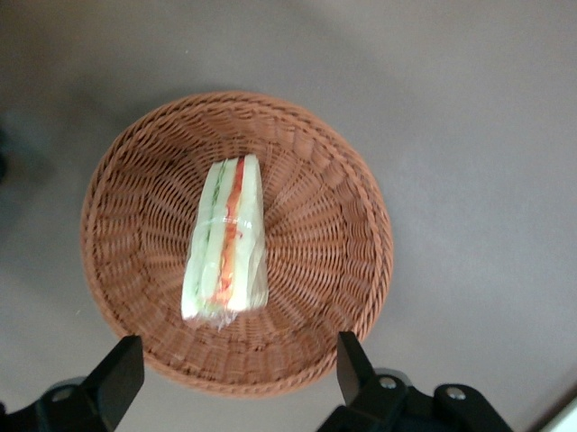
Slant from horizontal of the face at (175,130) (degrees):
63
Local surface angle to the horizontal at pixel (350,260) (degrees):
58
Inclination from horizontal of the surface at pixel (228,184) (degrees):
49
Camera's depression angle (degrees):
79
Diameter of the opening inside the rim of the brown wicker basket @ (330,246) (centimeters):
27
